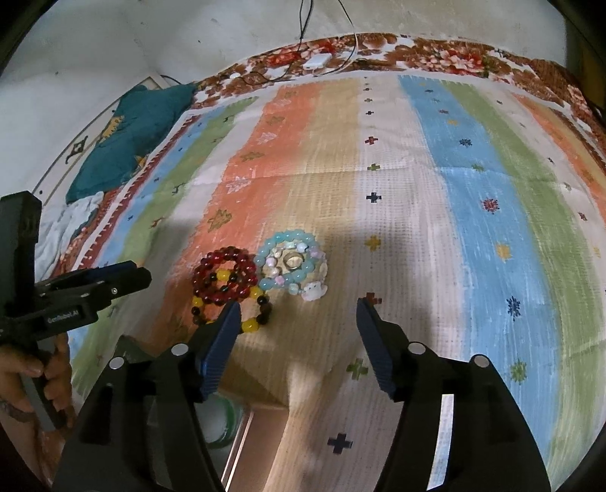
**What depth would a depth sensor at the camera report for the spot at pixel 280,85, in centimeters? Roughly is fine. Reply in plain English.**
56 centimeters or so.

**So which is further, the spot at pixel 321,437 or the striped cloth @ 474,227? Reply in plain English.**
The striped cloth @ 474,227, by depth.

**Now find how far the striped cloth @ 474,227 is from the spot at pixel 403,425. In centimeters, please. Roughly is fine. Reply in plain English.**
Estimated: 22 centimeters.

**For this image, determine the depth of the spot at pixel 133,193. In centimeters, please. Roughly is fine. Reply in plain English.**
Maybe 46 centimeters.

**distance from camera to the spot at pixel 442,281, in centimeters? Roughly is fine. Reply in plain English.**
I'd say 17 centimeters.

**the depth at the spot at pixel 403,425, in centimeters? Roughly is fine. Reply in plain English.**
It's about 4 centimeters away.

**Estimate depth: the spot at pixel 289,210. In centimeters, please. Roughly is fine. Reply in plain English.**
Looks like 27 centimeters.

